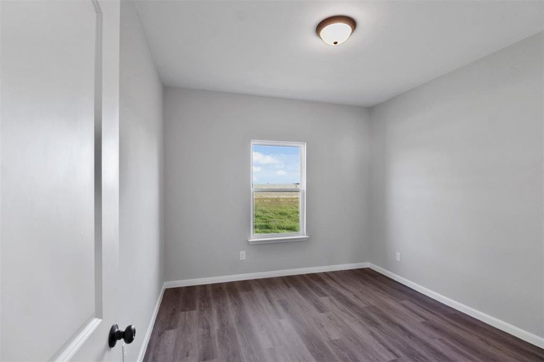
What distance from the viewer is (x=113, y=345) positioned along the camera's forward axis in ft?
2.39

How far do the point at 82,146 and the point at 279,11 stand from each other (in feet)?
5.84

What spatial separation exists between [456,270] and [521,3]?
7.92ft

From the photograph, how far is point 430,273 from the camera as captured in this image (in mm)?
3012

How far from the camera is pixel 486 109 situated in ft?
8.07

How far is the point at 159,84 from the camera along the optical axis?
287 centimetres

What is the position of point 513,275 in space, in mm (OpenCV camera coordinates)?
(2135, 835, 2240)

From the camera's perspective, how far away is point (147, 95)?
2.18 meters

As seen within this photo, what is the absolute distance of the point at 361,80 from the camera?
303 cm

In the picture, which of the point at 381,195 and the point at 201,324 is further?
the point at 381,195

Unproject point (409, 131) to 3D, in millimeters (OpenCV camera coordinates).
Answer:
(1807, -646, 3326)

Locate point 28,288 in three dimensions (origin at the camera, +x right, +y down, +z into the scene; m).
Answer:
(-0.38, 0.17, 0.40)

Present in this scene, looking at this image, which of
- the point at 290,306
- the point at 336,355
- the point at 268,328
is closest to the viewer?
the point at 336,355

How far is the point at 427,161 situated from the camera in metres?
3.08

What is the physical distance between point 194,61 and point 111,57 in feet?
6.66

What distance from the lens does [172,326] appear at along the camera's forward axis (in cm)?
237

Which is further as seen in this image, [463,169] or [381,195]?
[381,195]

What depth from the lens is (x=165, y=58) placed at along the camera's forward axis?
253 cm

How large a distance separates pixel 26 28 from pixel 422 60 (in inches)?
119

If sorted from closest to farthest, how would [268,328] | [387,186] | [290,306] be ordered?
[268,328] → [290,306] → [387,186]

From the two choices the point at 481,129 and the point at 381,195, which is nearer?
the point at 481,129

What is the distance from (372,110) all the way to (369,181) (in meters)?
1.14

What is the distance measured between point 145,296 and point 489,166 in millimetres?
3291
